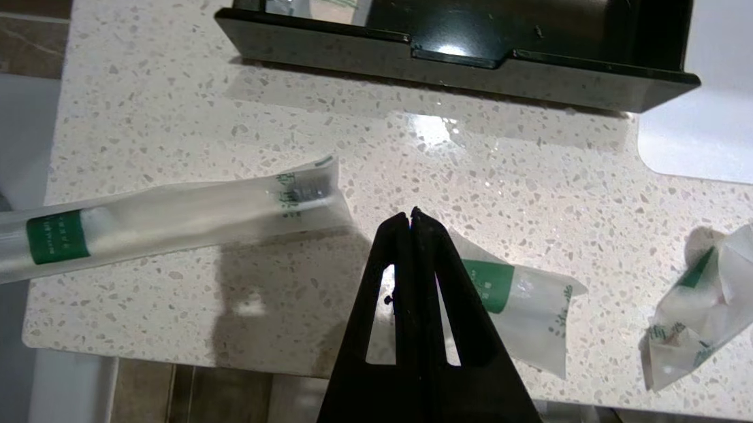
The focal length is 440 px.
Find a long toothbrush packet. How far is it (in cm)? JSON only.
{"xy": [142, 228], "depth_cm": 21.9}
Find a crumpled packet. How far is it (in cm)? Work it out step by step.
Pixel: (713, 300)
Edges: (682, 276), (734, 337)
Span in the image = sqrt((734 - 682)^2 + (337 - 276)^2) = 80 px
Real span ≈ 4.1 cm
Depth = focal length * real span / span in the image = 440 * 4.1 / 80 = 22.5 cm
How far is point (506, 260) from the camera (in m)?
0.235
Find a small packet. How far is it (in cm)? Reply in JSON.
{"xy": [523, 300], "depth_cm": 19.4}
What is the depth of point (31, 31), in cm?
49.8
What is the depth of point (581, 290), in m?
0.234
